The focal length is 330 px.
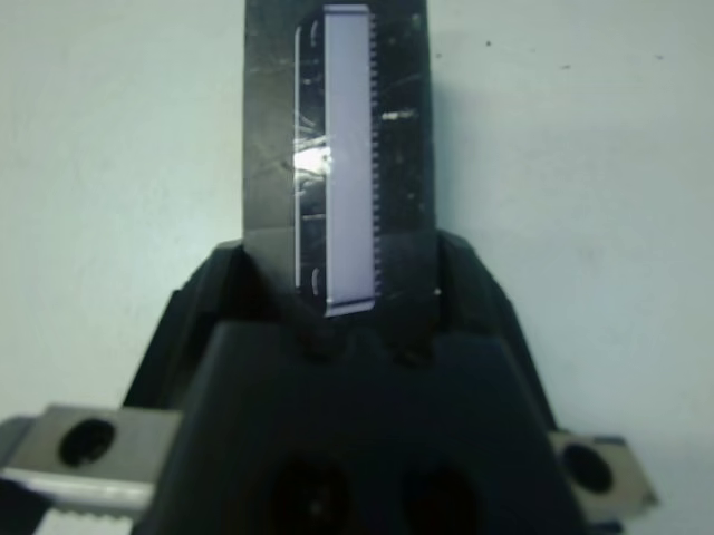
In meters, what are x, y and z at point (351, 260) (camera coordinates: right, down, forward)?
(0.004, -0.003, 0.089)

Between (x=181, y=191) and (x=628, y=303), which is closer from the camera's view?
(x=628, y=303)

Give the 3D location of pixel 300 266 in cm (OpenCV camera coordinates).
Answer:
(-1.0, -0.1, 9.1)

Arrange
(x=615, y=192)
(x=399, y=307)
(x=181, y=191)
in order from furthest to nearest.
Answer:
(x=181, y=191)
(x=615, y=192)
(x=399, y=307)

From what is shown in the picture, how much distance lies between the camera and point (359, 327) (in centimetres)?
8.6

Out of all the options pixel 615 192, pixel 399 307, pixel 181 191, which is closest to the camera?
pixel 399 307

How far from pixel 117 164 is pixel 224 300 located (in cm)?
11.6

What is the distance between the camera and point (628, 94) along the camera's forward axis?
116 millimetres

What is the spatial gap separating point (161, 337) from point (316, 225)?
0.047m

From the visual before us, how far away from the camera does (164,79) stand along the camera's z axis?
157 millimetres

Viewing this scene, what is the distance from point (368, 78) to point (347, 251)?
0.050 m

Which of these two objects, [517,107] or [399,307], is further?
[517,107]

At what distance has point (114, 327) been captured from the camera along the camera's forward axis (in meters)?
0.129

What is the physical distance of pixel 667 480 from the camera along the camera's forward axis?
0.087 m

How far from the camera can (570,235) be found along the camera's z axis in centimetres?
10.8

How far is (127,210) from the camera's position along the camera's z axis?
0.142 m

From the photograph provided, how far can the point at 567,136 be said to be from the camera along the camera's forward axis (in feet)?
0.382

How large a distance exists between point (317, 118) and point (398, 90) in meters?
0.024

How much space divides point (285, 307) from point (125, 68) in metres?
0.163

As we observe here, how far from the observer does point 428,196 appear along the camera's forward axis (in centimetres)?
9.0

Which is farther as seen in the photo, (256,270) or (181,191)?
(181,191)

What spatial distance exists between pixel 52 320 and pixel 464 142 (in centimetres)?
17.9

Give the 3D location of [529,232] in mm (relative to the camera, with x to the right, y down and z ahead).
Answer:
(64, -12, 110)
